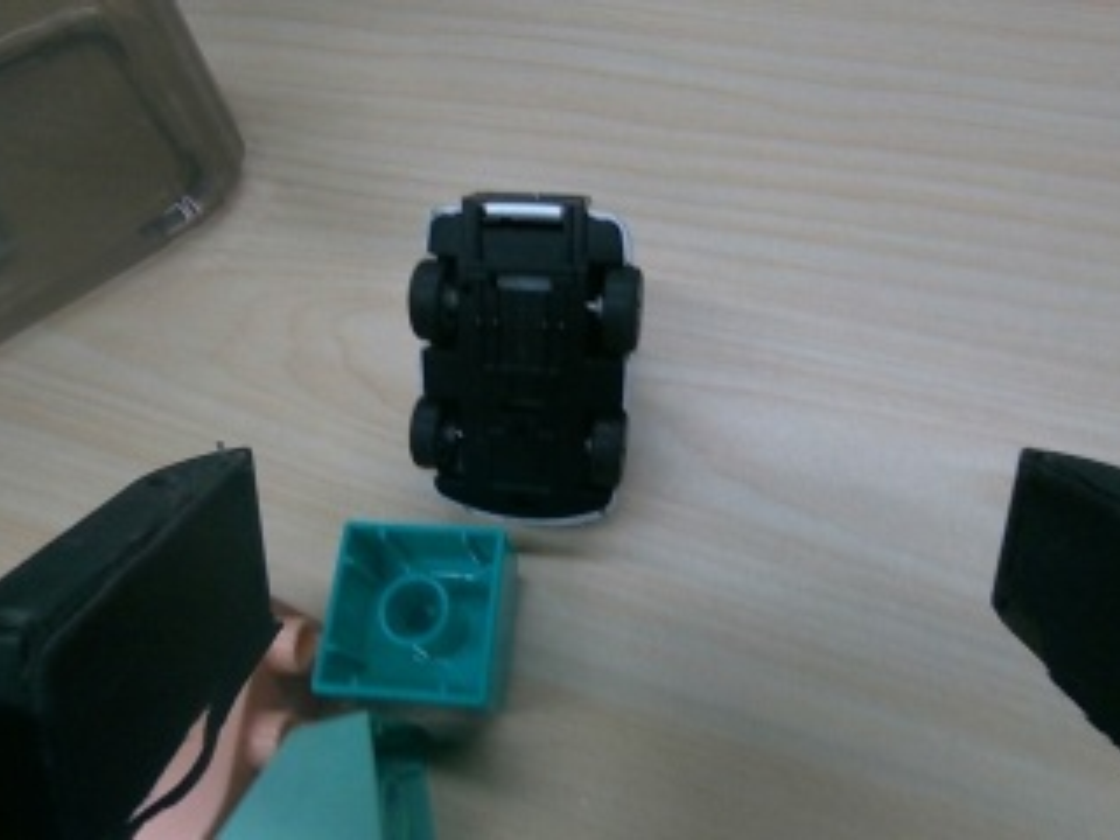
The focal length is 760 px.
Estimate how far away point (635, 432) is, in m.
0.17
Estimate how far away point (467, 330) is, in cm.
14.5
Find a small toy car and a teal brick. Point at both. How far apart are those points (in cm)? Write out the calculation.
Small toy car: pixel (523, 355), depth ≈ 14.6 cm
Teal brick: pixel (418, 617), depth ≈ 14.6 cm
Gap in the image plane ≈ 5.4 cm
Depth gap = 14.6 − 14.6 = 0.0 cm
Straight-line distance = √(gap in the image plane² + depth gap²) = √(5.4² + 0.0²) = 5.4 cm
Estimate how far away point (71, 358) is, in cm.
20.1
